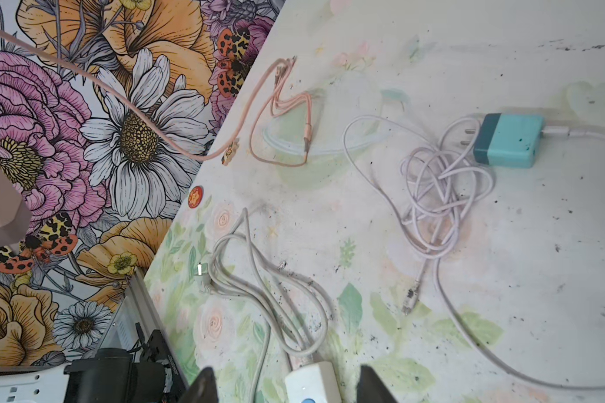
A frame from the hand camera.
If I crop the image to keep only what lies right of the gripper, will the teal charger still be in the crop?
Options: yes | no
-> yes
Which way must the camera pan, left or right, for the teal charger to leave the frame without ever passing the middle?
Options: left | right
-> left
